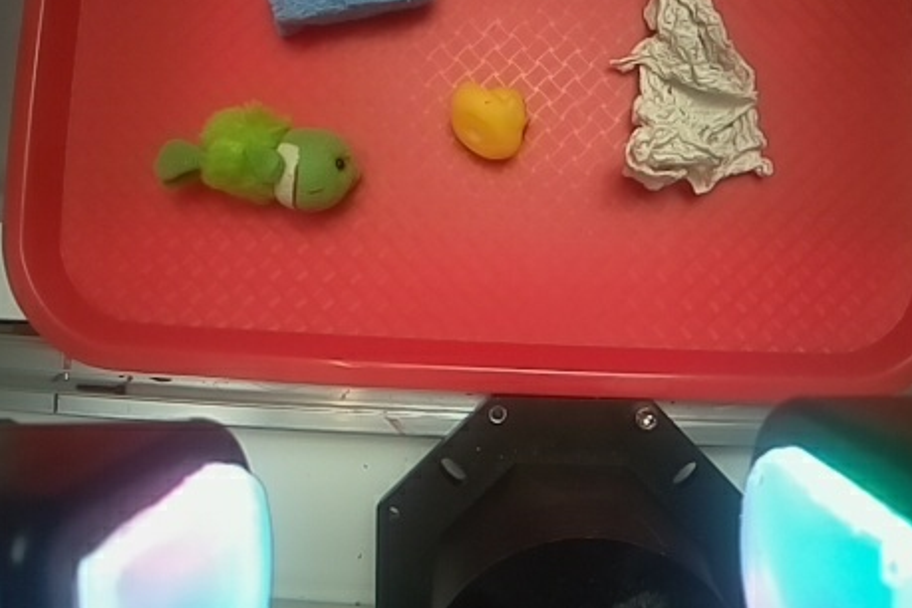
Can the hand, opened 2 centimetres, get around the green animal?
No.

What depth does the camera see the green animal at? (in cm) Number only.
24.9

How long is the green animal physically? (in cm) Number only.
6.2

